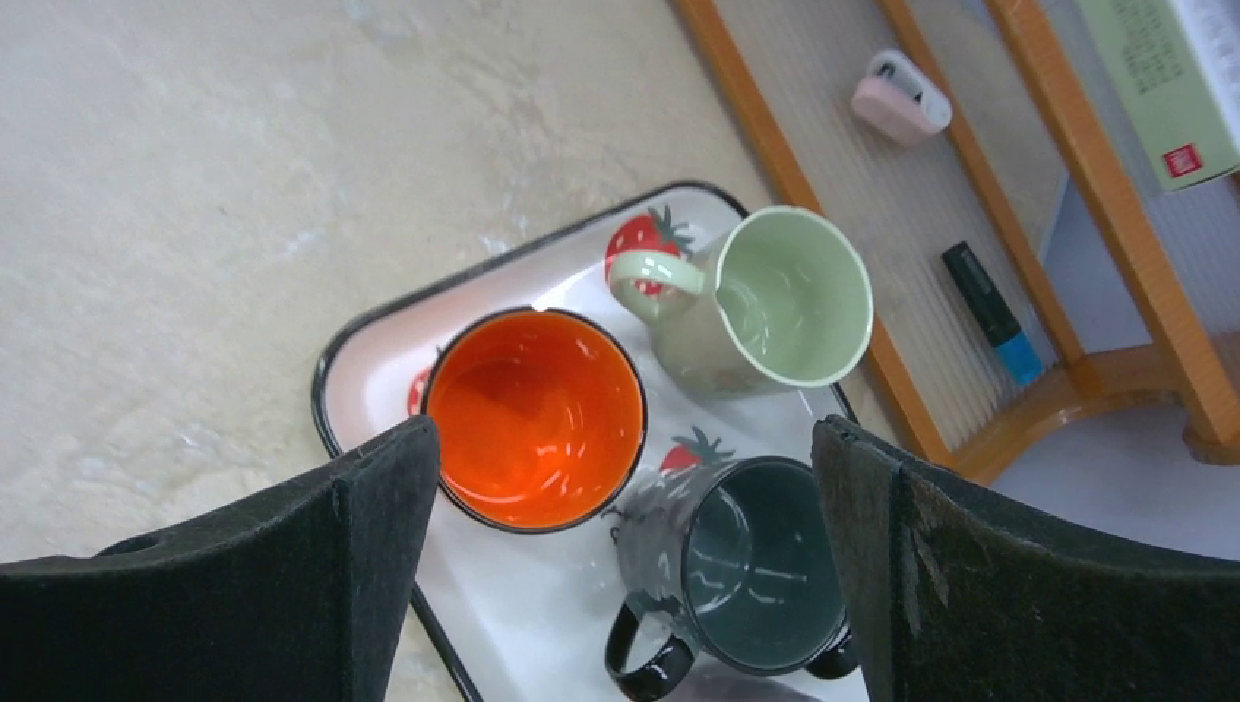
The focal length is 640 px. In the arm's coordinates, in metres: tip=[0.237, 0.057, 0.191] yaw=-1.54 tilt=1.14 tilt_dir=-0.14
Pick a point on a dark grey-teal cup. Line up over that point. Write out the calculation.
Dark grey-teal cup: at (721, 533)
Going straight down, the gripper lands at: (502, 464)
Offset right in the image: about 0.125 m
Offset up in the image: about -0.035 m
Image right, in the arm's axes = (cos(yaw), sin(yaw)) = (cos(-1.54), sin(-1.54)) = (0.031, -1.000)
Image up, in the arm's axes = (-sin(yaw), cos(yaw)) = (1.000, 0.031)
Move = offset right * image right + offset up * image up = 0.125 * (0.031, -1.000) + (-0.035) * (1.000, 0.031) = (-0.031, -0.126) m
Target = tip + move = (0.237, 0.057) + (-0.031, -0.126) = (0.206, -0.069) m
Length of the move = sqrt((-0.031)^2 + (-0.126)^2) = 0.130 m
Lined up already (within 0.02 m)? 0.130 >= 0.02, so no
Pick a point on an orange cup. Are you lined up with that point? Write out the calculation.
Orange cup: at (535, 395)
Going straight down, the gripper lands at: (502, 464)
Offset right in the image: about 0.013 m
Offset up in the image: about 0.034 m
Image right, in the arm's axes = (cos(yaw), sin(yaw)) = (cos(-1.54), sin(-1.54)) = (0.031, -1.000)
Image up, in the arm's axes = (-sin(yaw), cos(yaw)) = (1.000, 0.031)
Move = offset right * image right + offset up * image up = 0.013 * (0.031, -1.000) + 0.034 * (1.000, 0.031) = (0.034, -0.012) m
Target = tip + move = (0.237, 0.057) + (0.034, -0.012) = (0.271, 0.045) m
Length of the move = sqrt(0.034^2 + (-0.012)^2) = 0.036 m
Lined up (within 0.02 m)? 0.036 >= 0.02, so no
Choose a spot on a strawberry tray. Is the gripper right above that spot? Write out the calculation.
Strawberry tray: at (518, 595)
Going straight down, the gripper lands at: (502, 464)
Offset right in the image: about 0.011 m
Offset up in the image: about -0.063 m
Image right, in the arm's axes = (cos(yaw), sin(yaw)) = (cos(-1.54), sin(-1.54)) = (0.031, -1.000)
Image up, in the arm's axes = (-sin(yaw), cos(yaw)) = (1.000, 0.031)
Move = offset right * image right + offset up * image up = 0.011 * (0.031, -1.000) + (-0.063) * (1.000, 0.031) = (-0.063, -0.013) m
Target = tip + move = (0.237, 0.057) + (-0.063, -0.013) = (0.174, 0.044) m
Length of the move = sqrt((-0.063)^2 + (-0.013)^2) = 0.064 m
Lined up (within 0.02 m)? 0.064 >= 0.02, so no
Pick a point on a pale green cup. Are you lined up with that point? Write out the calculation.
Pale green cup: at (759, 313)
Going straight down, the gripper lands at: (502, 464)
Offset right in the image: about 0.147 m
Offset up in the image: about 0.091 m
Image right, in the arm's axes = (cos(yaw), sin(yaw)) = (cos(-1.54), sin(-1.54)) = (0.031, -1.000)
Image up, in the arm's axes = (-sin(yaw), cos(yaw)) = (1.000, 0.031)
Move = offset right * image right + offset up * image up = 0.147 * (0.031, -1.000) + 0.091 * (1.000, 0.031) = (0.096, -0.144) m
Target = tip + move = (0.237, 0.057) + (0.096, -0.144) = (0.333, -0.087) m
Length of the move = sqrt(0.096^2 + (-0.144)^2) = 0.173 m
Lined up (within 0.02 m)? 0.173 >= 0.02, so no
